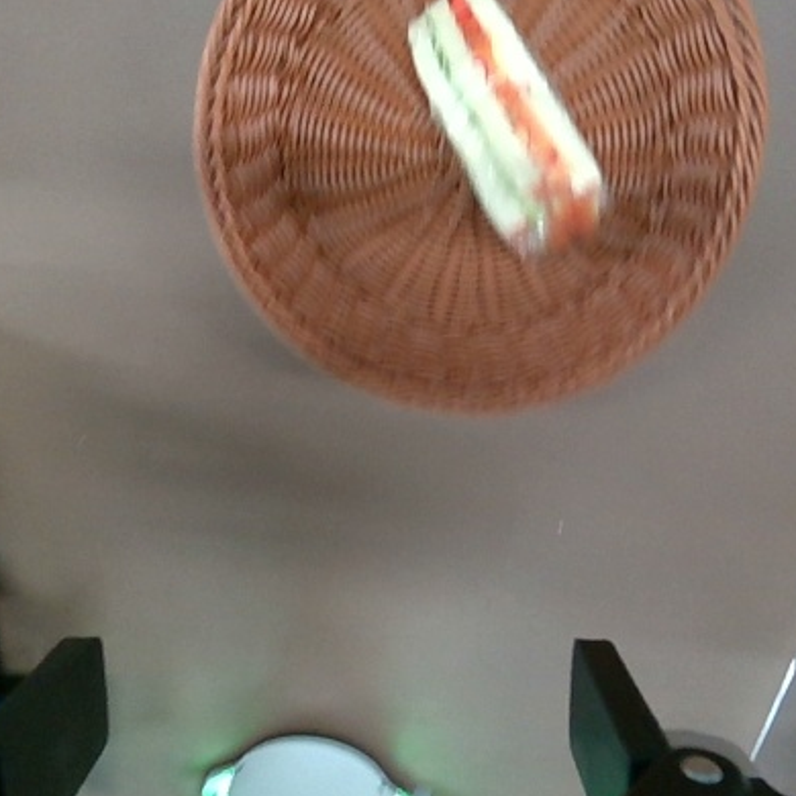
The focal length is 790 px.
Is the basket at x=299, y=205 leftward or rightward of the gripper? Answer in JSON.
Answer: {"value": "left"}
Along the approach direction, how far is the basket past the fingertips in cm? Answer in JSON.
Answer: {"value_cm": 33.4}
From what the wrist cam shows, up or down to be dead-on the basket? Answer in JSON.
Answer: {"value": "up"}
